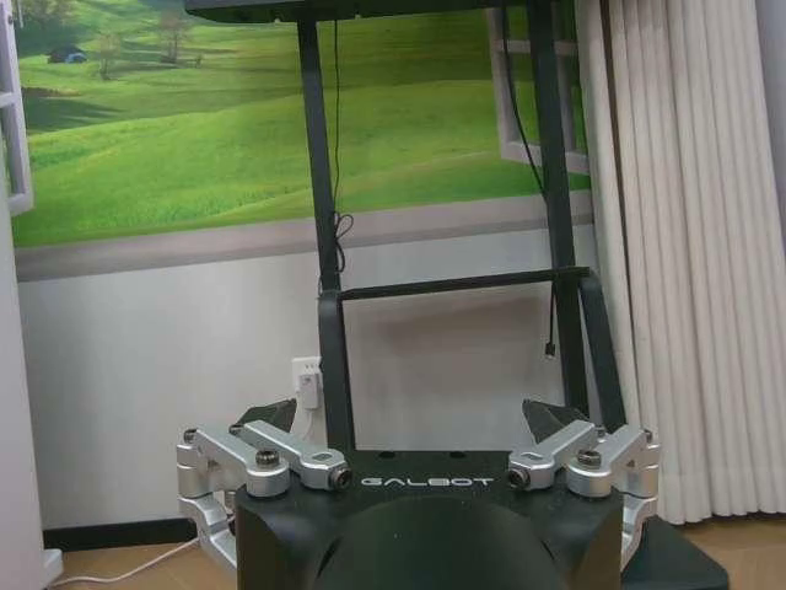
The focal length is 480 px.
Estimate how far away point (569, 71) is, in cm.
116.0
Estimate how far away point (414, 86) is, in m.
1.177
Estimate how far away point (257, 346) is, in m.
1.196
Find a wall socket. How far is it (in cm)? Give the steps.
Pixel: (307, 375)
Opposite edges: (305, 358), (308, 408)
Apparent span = sqrt((308 - 305)^2 + (408 - 358)^2) = 50 px
True span ≈ 12.2 cm
Distance from the camera = focal length * true span / apparent span = 480 * 12.2 / 50 = 117.1 cm
